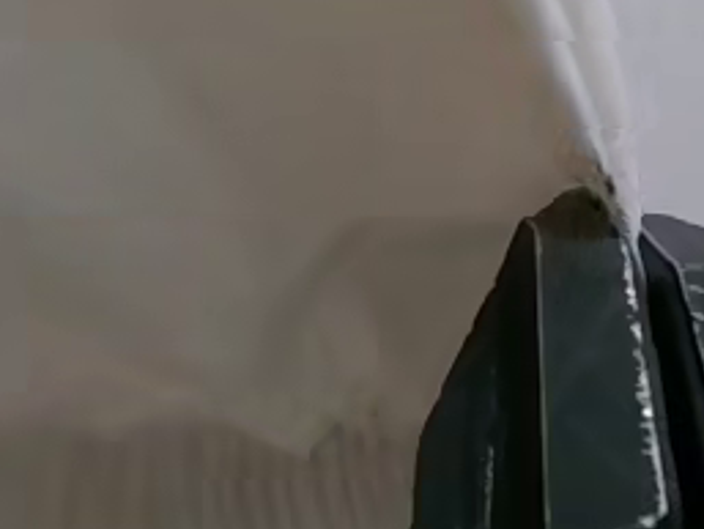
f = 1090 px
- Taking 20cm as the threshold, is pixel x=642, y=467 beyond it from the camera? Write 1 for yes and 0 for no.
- 0
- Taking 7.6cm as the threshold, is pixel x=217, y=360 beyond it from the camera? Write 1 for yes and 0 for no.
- 1
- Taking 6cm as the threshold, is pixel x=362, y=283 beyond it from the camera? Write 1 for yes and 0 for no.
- 1
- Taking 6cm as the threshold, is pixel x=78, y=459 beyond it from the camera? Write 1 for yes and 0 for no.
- 1
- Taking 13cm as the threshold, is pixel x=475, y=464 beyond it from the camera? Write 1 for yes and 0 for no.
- 0
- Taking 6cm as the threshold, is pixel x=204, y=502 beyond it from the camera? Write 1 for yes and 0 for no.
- 1
